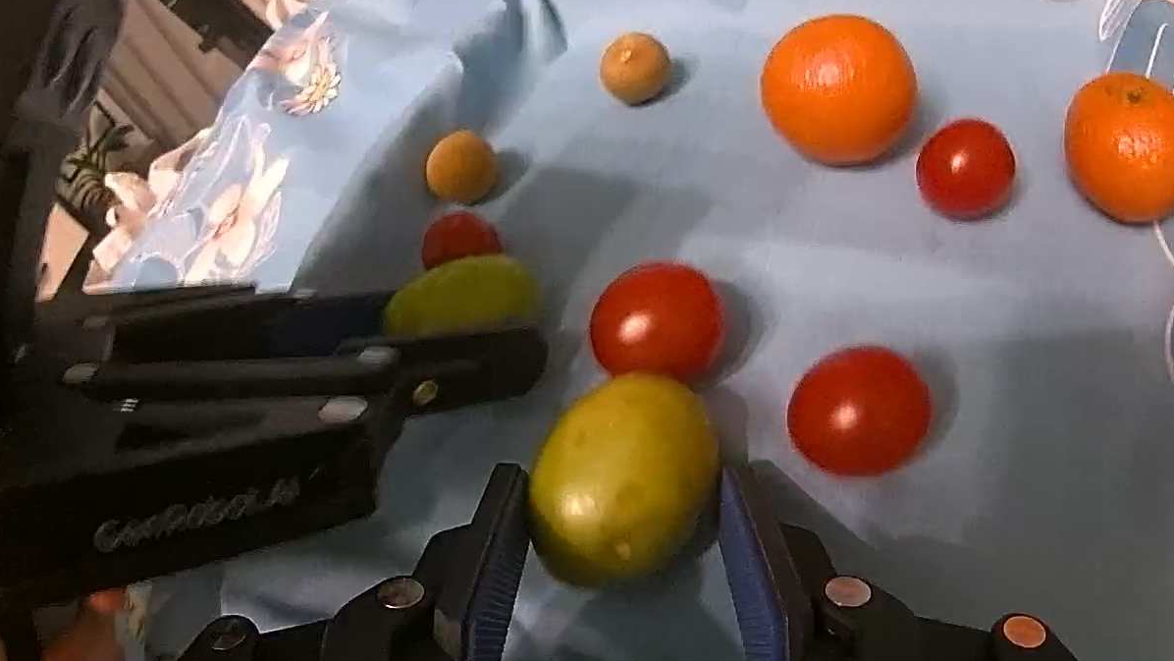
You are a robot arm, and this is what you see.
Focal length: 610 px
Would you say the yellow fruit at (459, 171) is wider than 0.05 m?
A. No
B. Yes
A. No
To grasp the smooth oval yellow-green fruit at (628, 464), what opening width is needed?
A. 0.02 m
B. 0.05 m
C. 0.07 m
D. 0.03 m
D. 0.03 m
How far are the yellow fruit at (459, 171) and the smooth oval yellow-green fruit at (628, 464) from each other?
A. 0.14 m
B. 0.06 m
A. 0.14 m
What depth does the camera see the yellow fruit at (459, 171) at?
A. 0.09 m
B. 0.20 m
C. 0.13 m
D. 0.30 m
B. 0.20 m
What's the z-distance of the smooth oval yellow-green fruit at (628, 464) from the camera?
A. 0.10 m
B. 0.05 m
A. 0.10 m
